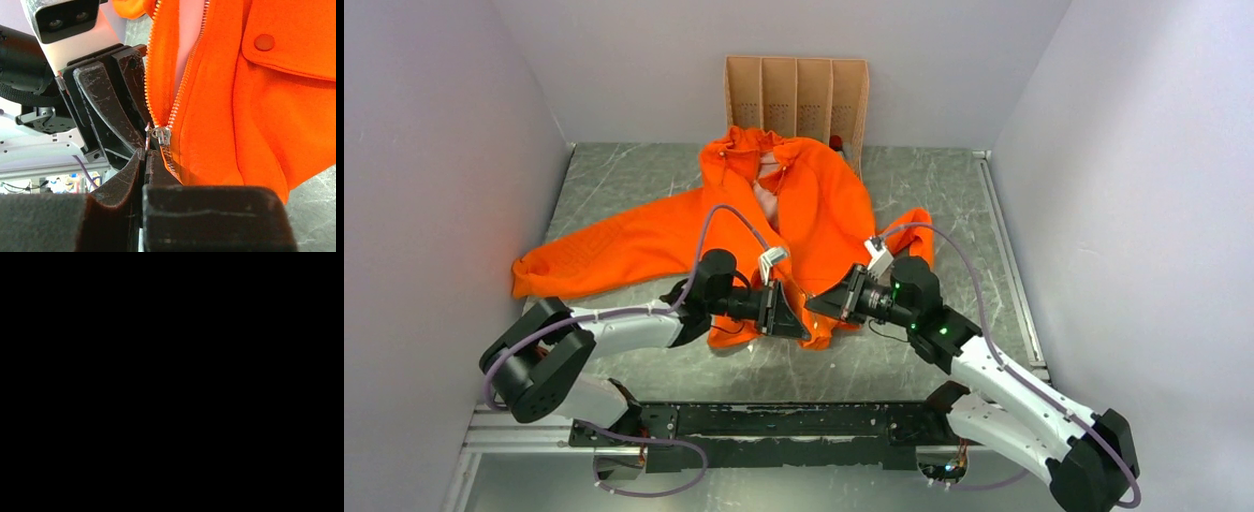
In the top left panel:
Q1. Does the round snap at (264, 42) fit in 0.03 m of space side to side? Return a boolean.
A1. true

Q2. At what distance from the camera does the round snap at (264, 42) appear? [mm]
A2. 157 mm

